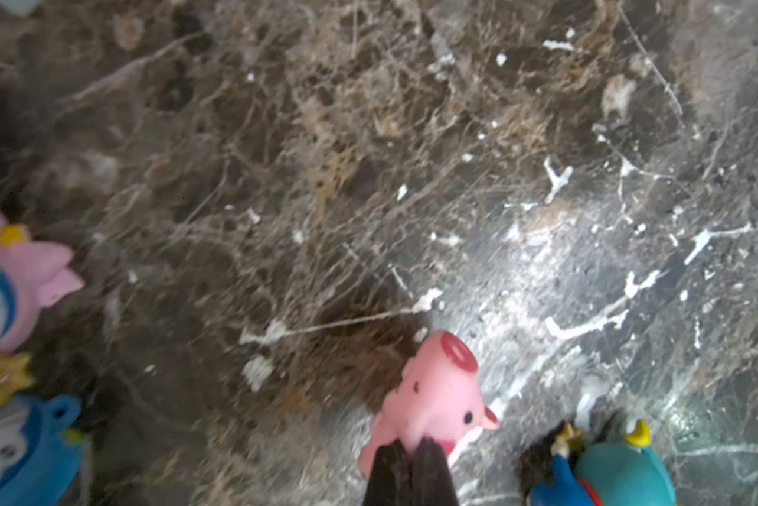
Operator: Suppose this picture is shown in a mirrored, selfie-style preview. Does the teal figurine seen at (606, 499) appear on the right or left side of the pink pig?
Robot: Left
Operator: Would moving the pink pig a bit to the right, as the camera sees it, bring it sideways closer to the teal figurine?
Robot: Yes
